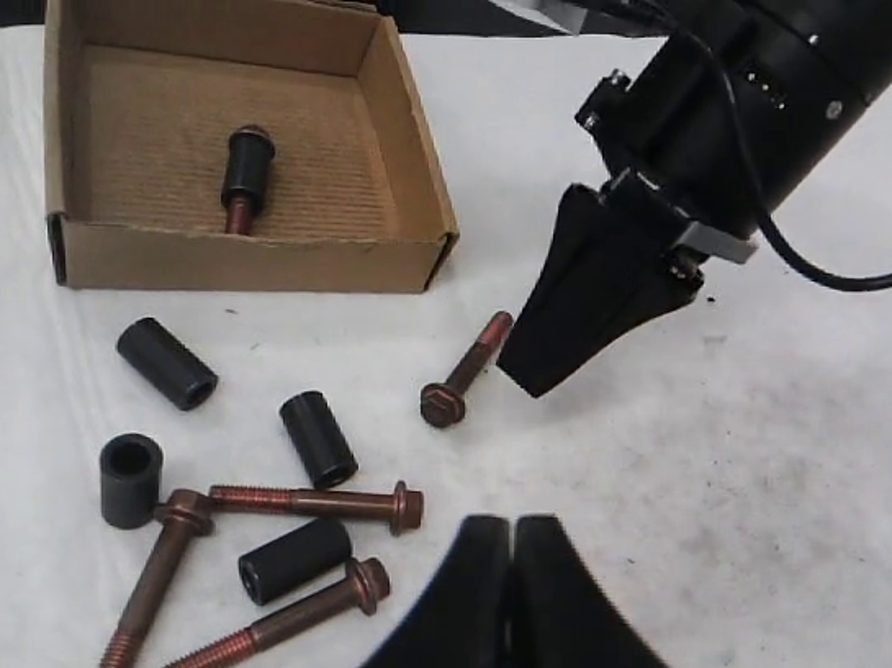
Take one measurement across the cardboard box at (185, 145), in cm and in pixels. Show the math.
Real size ≈ 15.6 cm
Edge pixels: (46, 145), (432, 145)
Apparent size = 432 - 46 = 386 px
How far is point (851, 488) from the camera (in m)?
0.398
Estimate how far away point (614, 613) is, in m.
0.088
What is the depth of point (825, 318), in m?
0.473
